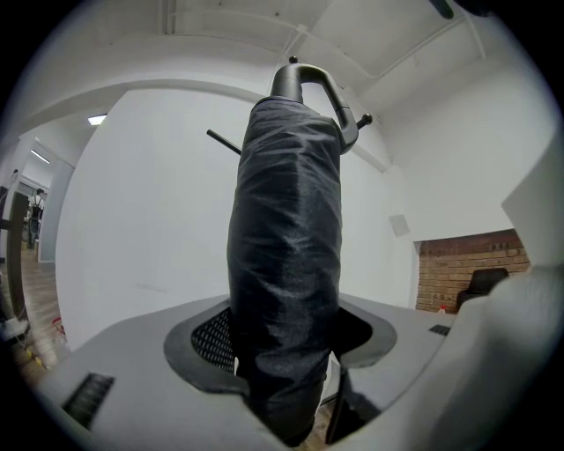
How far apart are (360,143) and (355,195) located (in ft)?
1.962

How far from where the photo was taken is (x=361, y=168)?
1.036 meters

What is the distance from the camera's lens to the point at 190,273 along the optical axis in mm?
455

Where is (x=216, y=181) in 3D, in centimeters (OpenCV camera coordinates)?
(-30.4, -20.2, 55.4)

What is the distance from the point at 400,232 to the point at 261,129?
1.549 m

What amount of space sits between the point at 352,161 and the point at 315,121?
3.892ft

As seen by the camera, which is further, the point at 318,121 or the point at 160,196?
the point at 160,196

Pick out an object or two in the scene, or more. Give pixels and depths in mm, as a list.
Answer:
- umbrella (286, 247): 56 mm

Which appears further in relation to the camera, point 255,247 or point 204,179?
point 204,179

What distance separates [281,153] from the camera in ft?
0.205

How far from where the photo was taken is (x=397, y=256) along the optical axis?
1.051 metres

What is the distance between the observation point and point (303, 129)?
66 millimetres

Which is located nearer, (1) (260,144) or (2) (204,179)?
(1) (260,144)

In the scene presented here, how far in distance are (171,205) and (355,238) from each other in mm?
1054

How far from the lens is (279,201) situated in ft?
0.197

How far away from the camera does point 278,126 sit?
0.067 meters

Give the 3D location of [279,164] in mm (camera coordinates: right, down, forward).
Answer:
(-2, -30, 61)

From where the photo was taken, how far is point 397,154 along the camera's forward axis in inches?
46.95
